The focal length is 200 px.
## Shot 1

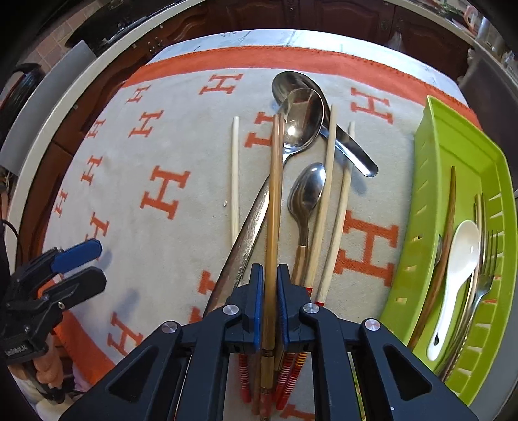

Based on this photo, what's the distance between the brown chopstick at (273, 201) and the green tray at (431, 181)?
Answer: 10.9cm.
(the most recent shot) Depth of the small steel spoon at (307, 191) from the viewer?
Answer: 13.1cm.
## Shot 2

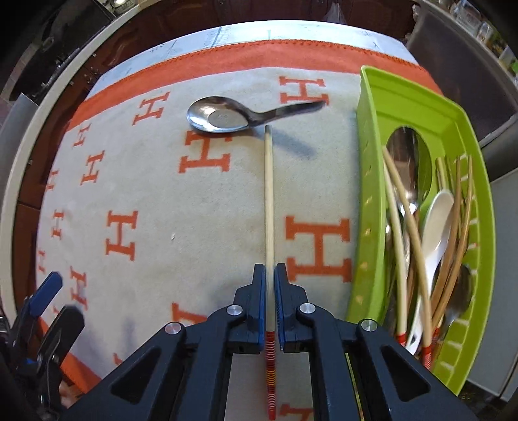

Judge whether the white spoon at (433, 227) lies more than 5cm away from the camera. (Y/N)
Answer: Y.
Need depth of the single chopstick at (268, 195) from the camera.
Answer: 13.9cm.
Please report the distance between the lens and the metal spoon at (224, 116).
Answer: 15.3cm.
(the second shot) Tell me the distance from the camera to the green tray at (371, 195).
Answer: 10.5cm.
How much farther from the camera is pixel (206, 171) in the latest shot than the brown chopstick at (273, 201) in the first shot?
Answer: 2.7cm.
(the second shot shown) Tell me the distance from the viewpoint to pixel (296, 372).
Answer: 11.6cm.
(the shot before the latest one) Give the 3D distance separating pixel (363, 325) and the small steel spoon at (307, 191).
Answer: 9.1cm.
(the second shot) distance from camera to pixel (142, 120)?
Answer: 17.4cm.
